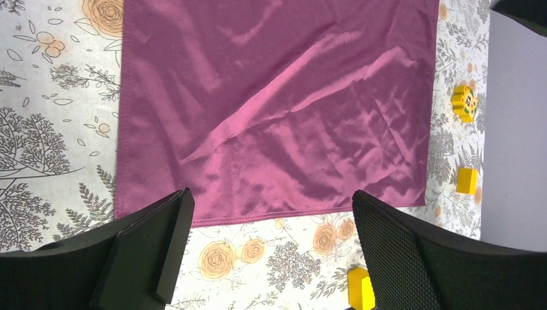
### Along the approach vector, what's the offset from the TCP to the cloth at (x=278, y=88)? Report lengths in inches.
6.9 inches

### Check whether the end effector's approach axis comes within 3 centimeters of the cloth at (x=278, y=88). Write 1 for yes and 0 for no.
0

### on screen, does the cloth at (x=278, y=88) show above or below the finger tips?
above

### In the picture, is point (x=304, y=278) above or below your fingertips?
below

